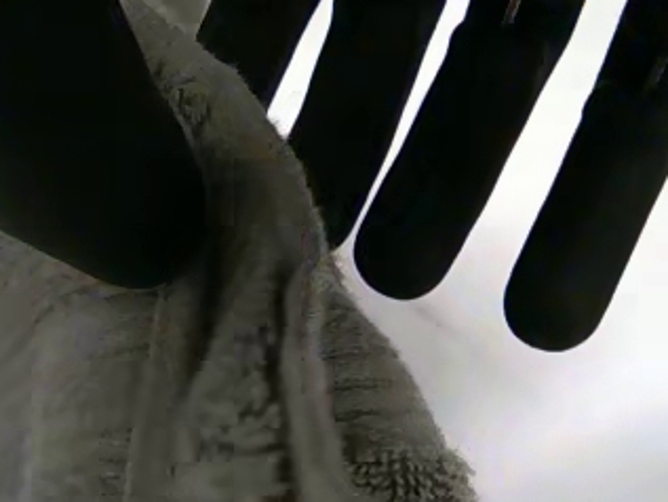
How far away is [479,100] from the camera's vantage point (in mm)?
142

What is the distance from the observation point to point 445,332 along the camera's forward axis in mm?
260

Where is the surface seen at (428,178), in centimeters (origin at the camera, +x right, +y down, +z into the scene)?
(1.6, -1.2, 14.4)

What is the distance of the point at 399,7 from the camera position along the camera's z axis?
0.14m

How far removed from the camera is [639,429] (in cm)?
27.7

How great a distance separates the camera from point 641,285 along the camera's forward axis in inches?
12.35

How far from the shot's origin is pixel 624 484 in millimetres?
262

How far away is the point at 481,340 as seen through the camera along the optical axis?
10.43 inches

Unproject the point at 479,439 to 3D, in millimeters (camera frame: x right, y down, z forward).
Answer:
(43, 56, 246)

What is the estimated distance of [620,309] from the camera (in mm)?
303

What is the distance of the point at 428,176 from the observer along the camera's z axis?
0.472 ft
